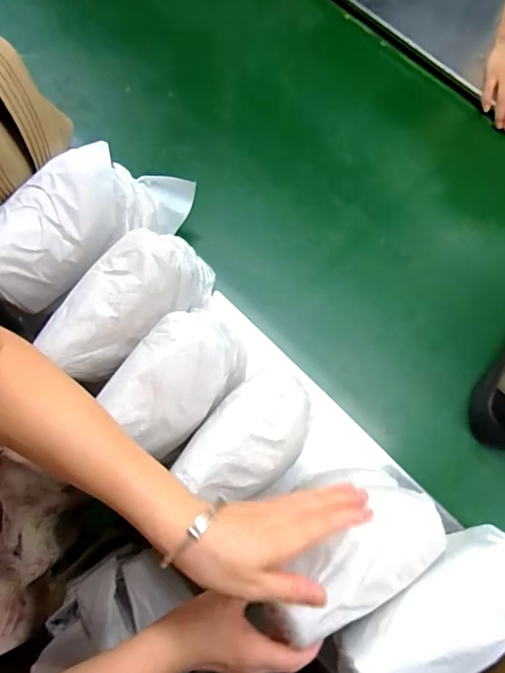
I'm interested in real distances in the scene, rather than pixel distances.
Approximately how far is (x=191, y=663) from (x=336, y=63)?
0.929 m

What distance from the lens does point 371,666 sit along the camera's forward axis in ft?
1.221

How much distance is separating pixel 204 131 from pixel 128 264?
0.423 m

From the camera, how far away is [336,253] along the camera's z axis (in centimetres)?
69.4

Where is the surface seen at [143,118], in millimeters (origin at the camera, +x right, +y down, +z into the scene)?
(-190, -376, 771)

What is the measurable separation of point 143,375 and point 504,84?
2.445 ft

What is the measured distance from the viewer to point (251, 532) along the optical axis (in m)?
0.306

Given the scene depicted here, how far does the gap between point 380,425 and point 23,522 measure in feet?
1.858

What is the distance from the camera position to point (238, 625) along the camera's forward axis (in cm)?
35.3

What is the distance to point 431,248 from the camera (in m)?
0.676

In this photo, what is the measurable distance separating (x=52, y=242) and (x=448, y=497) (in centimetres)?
58.5

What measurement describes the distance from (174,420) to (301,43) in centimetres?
76.0

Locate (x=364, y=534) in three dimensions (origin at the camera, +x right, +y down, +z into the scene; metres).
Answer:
(0.107, 0.190, 0.408)

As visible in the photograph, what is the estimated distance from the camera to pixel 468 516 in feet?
1.857

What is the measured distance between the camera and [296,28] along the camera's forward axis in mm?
840

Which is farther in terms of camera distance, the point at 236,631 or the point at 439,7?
the point at 439,7

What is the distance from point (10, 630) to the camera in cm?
63.1

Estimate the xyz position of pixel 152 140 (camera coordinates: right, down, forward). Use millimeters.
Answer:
(-170, -331, 751)

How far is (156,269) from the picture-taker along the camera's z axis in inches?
17.93

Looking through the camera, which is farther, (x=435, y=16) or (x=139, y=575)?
(x=435, y=16)

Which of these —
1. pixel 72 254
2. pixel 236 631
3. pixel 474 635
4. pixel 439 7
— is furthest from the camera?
pixel 439 7

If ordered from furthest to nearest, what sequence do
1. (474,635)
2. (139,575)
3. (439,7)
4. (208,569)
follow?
1. (439,7)
2. (139,575)
3. (474,635)
4. (208,569)

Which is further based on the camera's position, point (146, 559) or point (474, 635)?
point (146, 559)
